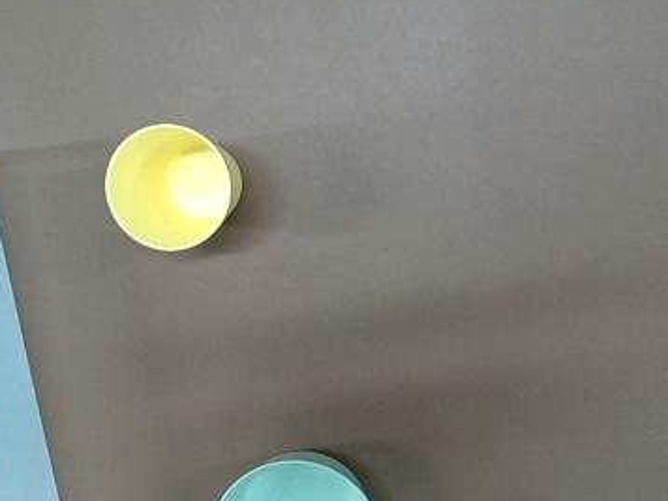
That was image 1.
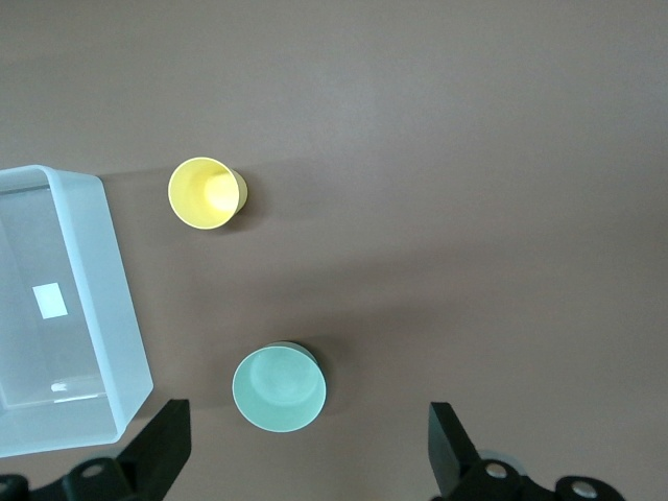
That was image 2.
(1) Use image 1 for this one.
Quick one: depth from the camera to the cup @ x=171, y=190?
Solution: That's 53.0cm.
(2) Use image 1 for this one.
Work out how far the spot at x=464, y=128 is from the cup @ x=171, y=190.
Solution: About 21.3cm, straight-line.
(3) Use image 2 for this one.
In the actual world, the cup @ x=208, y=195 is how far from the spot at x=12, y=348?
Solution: Looks like 35.9cm.
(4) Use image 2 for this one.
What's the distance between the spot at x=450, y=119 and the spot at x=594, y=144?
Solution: Just about 18.2cm.
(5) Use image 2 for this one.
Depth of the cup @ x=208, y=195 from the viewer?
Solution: Roughly 51.5cm.
